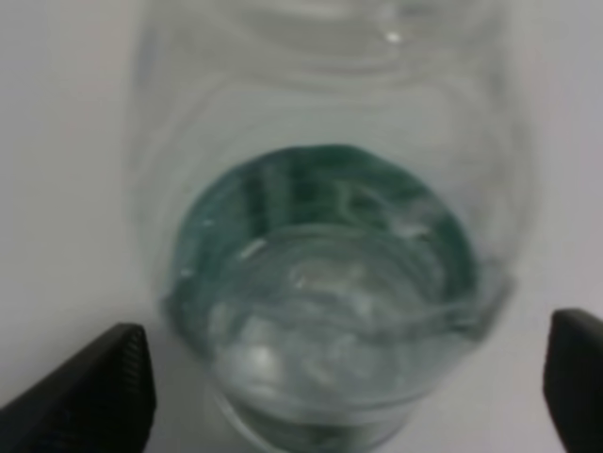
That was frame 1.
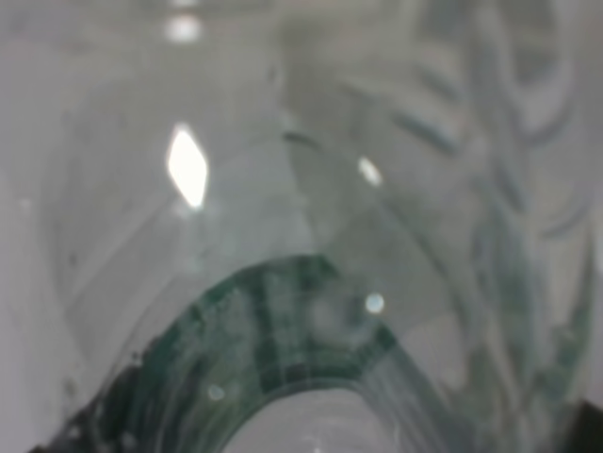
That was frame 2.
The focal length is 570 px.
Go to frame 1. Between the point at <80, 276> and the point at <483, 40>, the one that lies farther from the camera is the point at <483, 40>.
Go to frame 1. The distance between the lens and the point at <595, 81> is 24 centimeters.
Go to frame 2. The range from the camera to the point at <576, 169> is 21 centimeters.
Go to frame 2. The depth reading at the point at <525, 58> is 21 centimeters.
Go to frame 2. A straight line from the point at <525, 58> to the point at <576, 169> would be 4 centimeters long.
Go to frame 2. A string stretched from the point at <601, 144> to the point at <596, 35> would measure 4 centimeters.
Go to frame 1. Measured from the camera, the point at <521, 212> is 20 centimeters away.
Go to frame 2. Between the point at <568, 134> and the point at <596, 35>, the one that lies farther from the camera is the point at <568, 134>.
